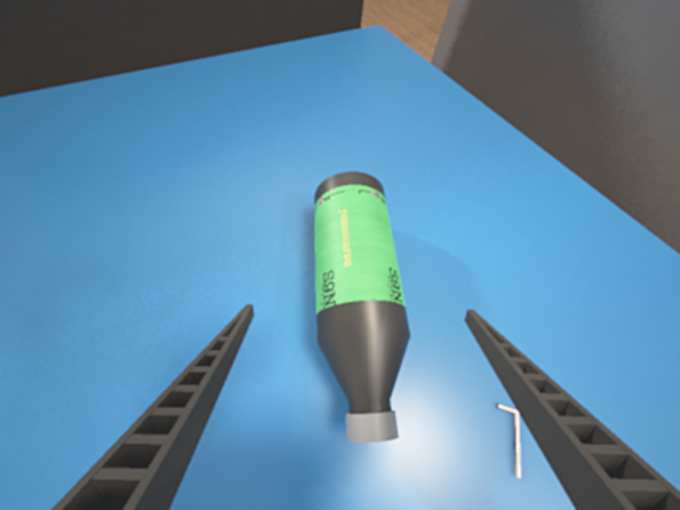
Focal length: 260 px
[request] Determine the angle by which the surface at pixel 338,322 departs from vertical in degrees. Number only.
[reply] 54
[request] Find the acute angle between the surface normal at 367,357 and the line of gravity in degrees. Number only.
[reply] 28
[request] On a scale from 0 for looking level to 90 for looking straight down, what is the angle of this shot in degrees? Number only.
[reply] 61
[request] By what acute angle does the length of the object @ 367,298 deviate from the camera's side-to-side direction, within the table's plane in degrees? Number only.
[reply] 87
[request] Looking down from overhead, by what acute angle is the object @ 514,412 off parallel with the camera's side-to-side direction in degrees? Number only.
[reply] 73
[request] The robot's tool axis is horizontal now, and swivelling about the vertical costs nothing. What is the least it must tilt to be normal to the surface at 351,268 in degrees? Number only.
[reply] 75
